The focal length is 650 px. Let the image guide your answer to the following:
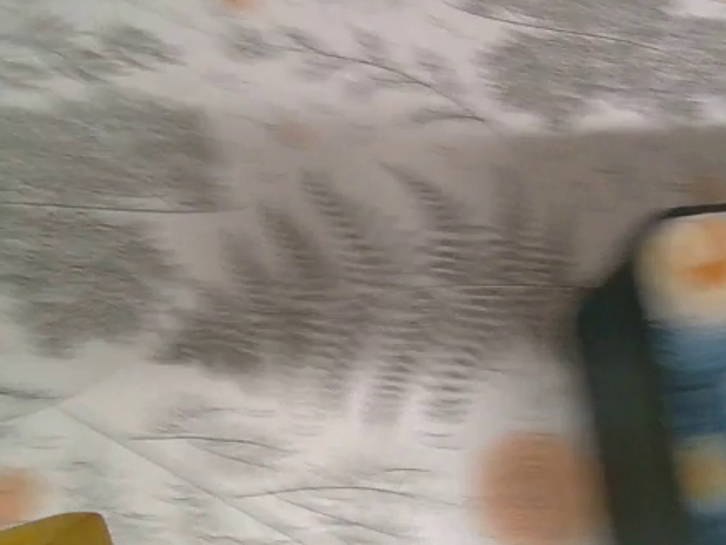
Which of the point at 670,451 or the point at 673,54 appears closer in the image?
the point at 670,451

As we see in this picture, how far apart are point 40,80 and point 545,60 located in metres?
0.203

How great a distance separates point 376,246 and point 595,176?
0.090 metres

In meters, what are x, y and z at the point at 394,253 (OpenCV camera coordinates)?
(0.012, -0.007, 0.240)

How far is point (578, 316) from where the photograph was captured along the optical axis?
0.229 m

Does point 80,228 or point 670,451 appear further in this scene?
point 80,228

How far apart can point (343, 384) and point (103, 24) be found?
17.9 cm

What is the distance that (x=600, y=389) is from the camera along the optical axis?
205mm

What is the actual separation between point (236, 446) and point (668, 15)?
0.247 metres

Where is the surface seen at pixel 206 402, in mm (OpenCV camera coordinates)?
(-53, 45, 225)

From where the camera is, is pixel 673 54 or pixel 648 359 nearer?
pixel 648 359

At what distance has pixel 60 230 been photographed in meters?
0.248

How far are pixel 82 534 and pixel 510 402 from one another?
0.160 m

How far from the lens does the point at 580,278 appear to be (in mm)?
234

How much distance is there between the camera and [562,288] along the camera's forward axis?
0.766 feet

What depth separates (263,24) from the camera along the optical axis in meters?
0.274

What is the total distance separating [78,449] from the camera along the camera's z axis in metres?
0.222

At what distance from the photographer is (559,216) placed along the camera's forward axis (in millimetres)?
242

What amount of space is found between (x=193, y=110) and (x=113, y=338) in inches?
3.68

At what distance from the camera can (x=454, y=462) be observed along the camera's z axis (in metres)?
0.215

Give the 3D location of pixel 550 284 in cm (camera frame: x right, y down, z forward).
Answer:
(6.9, 0.5, 23.4)
